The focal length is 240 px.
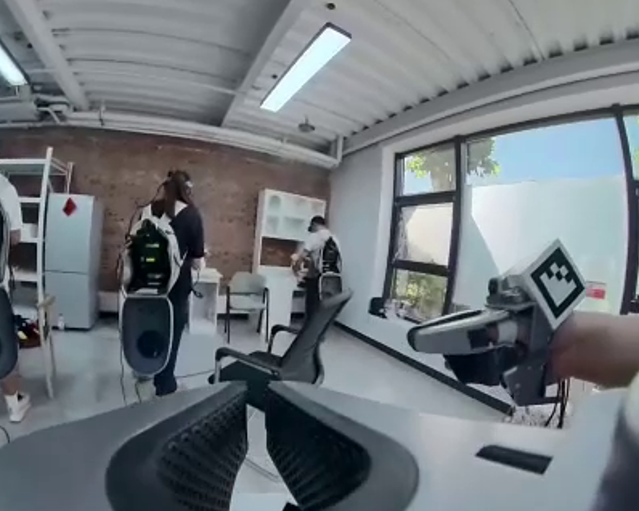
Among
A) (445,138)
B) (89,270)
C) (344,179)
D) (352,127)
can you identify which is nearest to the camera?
(89,270)

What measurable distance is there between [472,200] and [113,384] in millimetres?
3652

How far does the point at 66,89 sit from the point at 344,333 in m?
4.439

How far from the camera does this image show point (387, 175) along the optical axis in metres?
3.145

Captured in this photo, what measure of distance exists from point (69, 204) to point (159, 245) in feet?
5.468

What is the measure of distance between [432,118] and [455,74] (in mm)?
538

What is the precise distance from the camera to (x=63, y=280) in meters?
1.539

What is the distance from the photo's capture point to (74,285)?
161.5 cm

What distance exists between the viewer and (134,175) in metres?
2.302

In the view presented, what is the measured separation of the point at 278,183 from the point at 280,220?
603 mm

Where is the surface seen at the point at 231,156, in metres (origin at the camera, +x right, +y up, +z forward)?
(-1.142, 1.368, 3.000)

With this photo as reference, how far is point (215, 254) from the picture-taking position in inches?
117.56

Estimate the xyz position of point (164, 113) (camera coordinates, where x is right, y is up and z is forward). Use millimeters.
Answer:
(-1978, 1975, 2537)

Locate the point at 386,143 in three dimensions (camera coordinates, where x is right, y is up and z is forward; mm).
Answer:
(898, 1427, 3034)

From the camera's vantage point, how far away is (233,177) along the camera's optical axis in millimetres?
3039

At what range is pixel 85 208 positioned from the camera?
5.379 ft

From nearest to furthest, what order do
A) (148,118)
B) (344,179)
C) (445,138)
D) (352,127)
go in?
1. (148,118)
2. (445,138)
3. (352,127)
4. (344,179)

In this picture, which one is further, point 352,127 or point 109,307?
point 352,127

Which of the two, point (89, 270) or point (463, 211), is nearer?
point (89, 270)

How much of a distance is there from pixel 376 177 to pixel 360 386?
2.470 metres

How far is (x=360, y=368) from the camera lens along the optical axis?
230.5 centimetres

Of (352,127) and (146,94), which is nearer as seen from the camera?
(146,94)

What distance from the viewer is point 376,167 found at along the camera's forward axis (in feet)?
10.380
